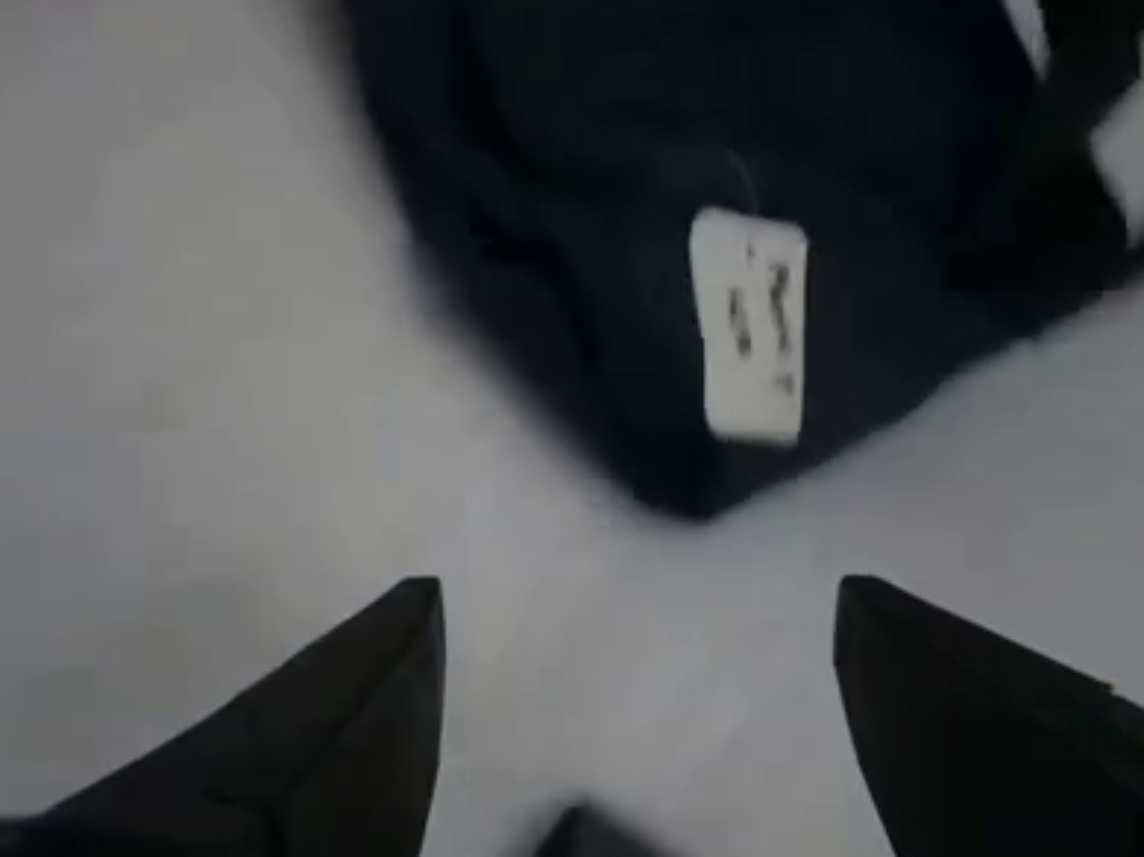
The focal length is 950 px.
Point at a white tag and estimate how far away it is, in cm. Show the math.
Position in the image: (749, 250)
Edges: (748, 218), (748, 438)
Apparent size = 438 − 218 = 220 px
Physical size ≈ 5.6 cm
Distance = focal length × physical size ÷ apparent size = 950 × 5.6 ÷ 220 = 24.2 cm
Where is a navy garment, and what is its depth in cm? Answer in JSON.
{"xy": [632, 71], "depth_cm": 24.0}
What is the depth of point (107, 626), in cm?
19.7
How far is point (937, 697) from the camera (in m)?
0.083
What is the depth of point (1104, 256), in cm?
23.0
